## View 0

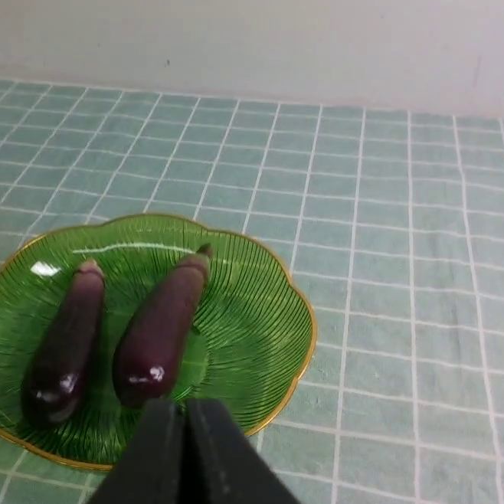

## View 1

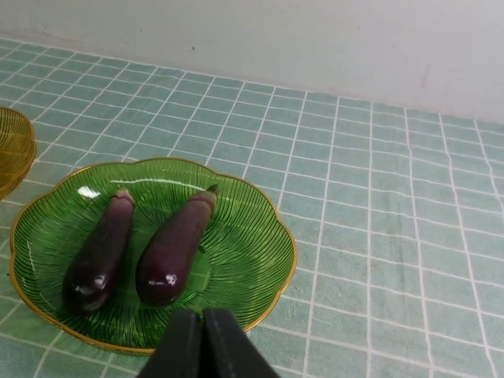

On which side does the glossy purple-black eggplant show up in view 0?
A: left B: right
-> A
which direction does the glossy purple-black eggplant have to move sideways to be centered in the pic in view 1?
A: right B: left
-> A
